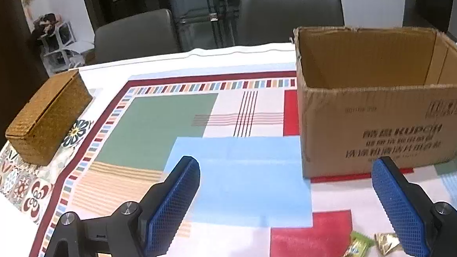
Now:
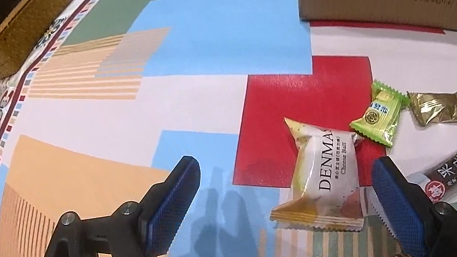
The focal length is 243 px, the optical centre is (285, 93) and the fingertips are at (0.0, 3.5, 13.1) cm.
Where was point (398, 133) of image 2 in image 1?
out of view
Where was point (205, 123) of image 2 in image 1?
out of view
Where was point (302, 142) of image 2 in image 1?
out of view
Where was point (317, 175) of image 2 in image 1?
out of view
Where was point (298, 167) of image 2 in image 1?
out of view
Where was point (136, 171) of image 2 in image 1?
out of view
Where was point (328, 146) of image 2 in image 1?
out of view
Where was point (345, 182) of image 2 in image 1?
out of view
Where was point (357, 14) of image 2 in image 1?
[345, 171]
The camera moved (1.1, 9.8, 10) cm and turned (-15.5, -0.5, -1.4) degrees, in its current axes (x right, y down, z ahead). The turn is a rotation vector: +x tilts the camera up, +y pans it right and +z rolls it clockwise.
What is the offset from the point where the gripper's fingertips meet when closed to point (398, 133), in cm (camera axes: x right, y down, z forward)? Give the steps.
Match in image 1: out of view, so can't triangulate
Depth by eye ≈ 15.1 cm
Right of the camera ≈ 7.7 cm
Down from the camera ≈ 2.7 cm
Offset = (right, down, depth) - fingertips = (7.7, 2.7, 15.1) - (0.0, 3.5, 13.1) = (7.7, -0.8, 2.0) cm
Between the fingers? no
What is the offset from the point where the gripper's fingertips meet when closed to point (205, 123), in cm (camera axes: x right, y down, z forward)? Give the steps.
Match in image 1: out of view, so can't triangulate
Depth by eye ≈ 16.4 cm
Right of the camera ≈ -5.6 cm
Down from the camera ≈ 2.1 cm
Offset = (right, down, depth) - fingertips = (-5.6, 2.1, 16.4) - (0.0, 3.5, 13.1) = (-5.6, -1.4, 3.3) cm
Between the fingers? no
